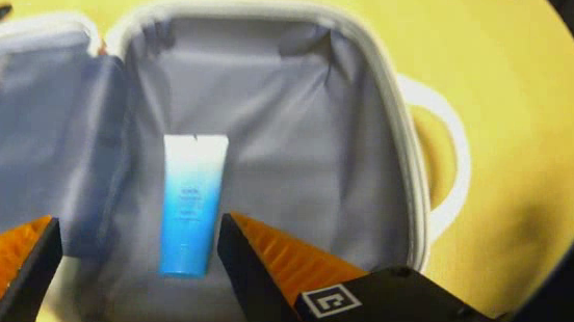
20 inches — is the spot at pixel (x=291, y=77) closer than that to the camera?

yes

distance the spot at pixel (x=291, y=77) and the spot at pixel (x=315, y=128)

I get 2 inches.

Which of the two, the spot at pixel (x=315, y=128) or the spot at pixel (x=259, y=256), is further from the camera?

The spot at pixel (x=315, y=128), by depth.

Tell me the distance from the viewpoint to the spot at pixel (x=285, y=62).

About 11 inches.

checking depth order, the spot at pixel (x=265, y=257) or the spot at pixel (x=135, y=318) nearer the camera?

It looks like the spot at pixel (x=265, y=257) is nearer.

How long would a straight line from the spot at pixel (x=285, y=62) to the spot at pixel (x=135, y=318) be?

About 10 inches apart.

